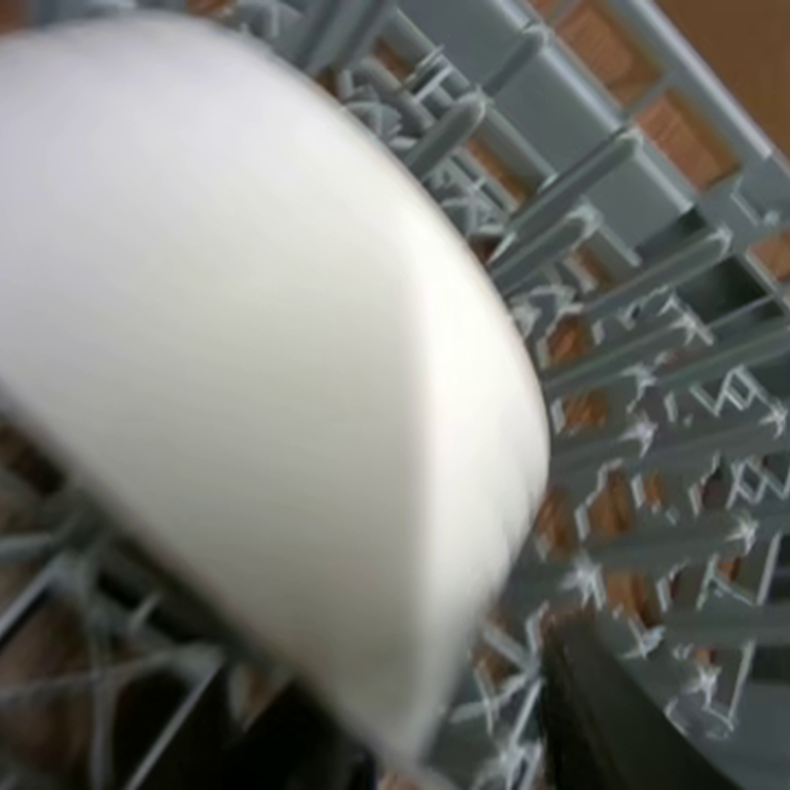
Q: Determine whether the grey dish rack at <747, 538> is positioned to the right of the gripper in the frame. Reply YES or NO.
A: YES
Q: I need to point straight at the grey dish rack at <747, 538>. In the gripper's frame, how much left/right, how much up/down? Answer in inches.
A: 3.7in to the right, 2.7in down
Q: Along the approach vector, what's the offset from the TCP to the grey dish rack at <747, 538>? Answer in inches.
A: About 4.8in
